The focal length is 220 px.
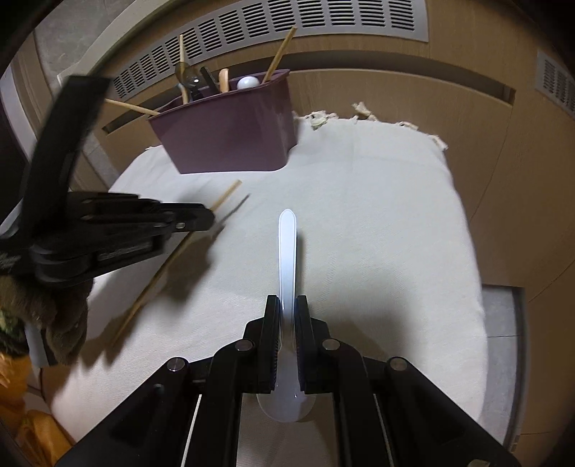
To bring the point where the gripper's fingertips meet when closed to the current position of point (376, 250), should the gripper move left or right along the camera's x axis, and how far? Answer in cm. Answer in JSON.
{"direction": "right", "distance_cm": 6.7}

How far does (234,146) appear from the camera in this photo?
9.00 inches

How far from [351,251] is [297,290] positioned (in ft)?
0.17

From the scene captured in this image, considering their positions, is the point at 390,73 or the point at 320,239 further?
the point at 390,73

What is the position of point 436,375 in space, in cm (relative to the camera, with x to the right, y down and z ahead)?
(9.4, 8.3, 9.6)

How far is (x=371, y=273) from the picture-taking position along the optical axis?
0.488ft

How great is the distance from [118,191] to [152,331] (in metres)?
0.32

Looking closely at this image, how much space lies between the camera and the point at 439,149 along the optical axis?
0.22 metres

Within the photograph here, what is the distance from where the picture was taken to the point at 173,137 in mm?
235

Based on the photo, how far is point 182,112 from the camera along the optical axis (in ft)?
0.66

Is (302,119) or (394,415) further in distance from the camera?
(302,119)

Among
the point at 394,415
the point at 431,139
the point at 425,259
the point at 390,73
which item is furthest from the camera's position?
the point at 431,139

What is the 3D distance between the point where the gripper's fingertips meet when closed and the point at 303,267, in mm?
41

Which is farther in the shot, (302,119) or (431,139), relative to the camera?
(302,119)

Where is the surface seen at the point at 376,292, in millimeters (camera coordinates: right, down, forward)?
(61, 33, 140)

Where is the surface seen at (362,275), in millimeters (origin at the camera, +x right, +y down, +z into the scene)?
(54, 23, 149)

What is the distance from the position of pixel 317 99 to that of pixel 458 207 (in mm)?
235

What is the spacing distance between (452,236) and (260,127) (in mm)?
209

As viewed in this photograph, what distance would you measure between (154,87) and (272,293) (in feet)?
1.39

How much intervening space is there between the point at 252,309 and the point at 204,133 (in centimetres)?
20.1

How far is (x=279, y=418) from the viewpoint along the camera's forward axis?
9.5 cm

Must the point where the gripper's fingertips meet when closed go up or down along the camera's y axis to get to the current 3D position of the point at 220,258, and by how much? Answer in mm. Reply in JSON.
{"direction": "up", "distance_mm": 24}

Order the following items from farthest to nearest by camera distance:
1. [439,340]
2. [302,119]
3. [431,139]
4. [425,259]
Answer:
[302,119] > [431,139] > [425,259] > [439,340]

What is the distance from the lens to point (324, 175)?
0.729 feet

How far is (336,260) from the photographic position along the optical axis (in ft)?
0.53

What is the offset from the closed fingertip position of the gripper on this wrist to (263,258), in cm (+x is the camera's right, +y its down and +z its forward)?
(-1.9, -2.4, 4.5)

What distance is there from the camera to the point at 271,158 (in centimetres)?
23.4
